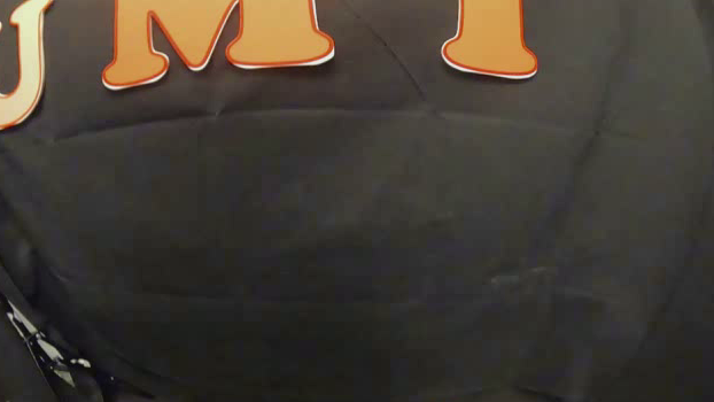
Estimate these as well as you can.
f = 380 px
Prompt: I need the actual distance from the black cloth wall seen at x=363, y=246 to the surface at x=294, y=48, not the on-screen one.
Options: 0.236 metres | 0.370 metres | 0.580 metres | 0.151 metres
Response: 0.370 metres

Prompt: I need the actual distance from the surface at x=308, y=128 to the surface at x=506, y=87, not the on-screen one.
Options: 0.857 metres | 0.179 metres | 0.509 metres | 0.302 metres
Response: 0.302 metres

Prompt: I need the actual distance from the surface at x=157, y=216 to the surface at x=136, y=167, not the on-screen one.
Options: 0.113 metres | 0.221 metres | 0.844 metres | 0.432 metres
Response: 0.113 metres

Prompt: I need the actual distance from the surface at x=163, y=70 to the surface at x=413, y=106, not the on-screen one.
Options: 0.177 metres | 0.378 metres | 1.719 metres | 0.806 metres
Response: 0.378 metres

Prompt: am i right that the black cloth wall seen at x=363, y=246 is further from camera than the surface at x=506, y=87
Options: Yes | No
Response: Yes

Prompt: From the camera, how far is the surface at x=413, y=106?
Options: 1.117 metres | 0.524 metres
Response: 0.524 metres

